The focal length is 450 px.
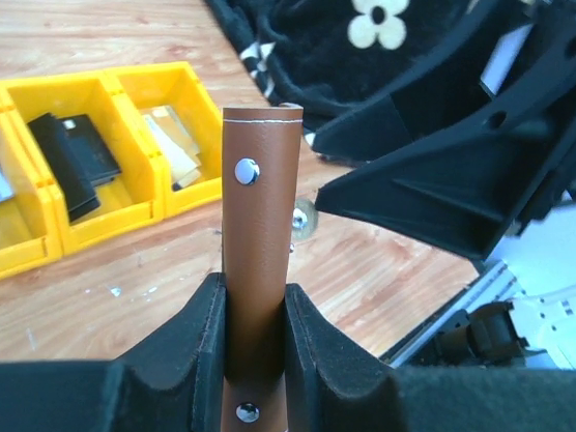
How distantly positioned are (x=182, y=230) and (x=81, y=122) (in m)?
0.174

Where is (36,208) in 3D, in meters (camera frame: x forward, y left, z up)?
(0.409, 0.238, 0.007)

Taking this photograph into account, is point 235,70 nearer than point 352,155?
No

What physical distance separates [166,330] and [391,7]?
689 mm

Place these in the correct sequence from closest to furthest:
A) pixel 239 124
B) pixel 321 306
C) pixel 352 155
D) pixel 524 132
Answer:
pixel 239 124 → pixel 524 132 → pixel 352 155 → pixel 321 306

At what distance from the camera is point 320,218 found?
69.3 centimetres

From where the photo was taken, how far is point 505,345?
0.586 meters

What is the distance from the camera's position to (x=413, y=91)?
22.7cm

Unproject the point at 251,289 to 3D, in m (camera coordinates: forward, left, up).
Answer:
(0.117, 0.010, -0.019)

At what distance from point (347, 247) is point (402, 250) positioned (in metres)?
0.122

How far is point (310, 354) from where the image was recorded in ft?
0.273

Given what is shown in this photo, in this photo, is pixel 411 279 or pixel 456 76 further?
pixel 411 279

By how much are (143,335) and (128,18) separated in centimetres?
48.8

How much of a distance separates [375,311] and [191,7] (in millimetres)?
590

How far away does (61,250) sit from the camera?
0.425 meters

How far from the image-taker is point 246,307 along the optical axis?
11.9 centimetres

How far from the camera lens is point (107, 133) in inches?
20.27

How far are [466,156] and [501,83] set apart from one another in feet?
0.183

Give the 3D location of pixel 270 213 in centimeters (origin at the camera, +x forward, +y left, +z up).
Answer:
(11.1, 0.4, 0.0)

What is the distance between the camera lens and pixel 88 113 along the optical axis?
52.7 cm

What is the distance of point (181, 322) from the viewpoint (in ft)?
0.325

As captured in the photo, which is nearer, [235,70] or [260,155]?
[260,155]

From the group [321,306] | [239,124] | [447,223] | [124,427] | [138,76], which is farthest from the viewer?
[321,306]
